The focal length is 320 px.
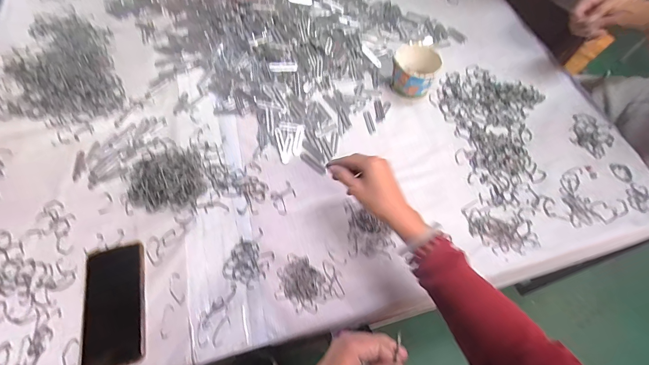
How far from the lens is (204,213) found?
1.757ft

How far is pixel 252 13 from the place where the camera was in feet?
2.372

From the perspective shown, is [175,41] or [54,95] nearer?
[54,95]

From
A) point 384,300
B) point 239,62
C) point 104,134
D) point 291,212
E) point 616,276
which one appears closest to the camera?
point 384,300

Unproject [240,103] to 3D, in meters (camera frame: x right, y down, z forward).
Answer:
(-0.169, -0.158, 0.652)

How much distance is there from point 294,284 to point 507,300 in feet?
0.910

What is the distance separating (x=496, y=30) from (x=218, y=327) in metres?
0.892

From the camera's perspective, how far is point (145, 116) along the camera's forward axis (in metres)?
0.633

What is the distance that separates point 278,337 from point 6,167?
1.834 feet

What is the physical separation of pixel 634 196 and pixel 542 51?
381 millimetres

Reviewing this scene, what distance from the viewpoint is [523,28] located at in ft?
2.613

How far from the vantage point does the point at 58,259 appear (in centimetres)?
49.0

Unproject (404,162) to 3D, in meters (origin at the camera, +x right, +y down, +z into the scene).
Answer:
(0.153, -0.039, 0.620)

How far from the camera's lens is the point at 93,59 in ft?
2.291

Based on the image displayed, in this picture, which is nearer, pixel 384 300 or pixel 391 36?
pixel 384 300

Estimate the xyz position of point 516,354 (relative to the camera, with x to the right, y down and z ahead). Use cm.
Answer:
(19.4, 17.4, 32.8)

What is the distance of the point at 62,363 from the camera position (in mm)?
425

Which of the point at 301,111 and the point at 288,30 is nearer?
the point at 301,111

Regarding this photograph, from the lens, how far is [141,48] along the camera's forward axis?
0.730 meters

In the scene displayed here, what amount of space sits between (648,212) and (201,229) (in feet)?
2.576

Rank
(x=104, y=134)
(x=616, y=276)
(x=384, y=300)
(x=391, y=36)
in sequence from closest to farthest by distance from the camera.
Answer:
(x=384, y=300) → (x=104, y=134) → (x=391, y=36) → (x=616, y=276)

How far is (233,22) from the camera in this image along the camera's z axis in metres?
0.740

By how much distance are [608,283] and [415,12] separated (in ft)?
4.139
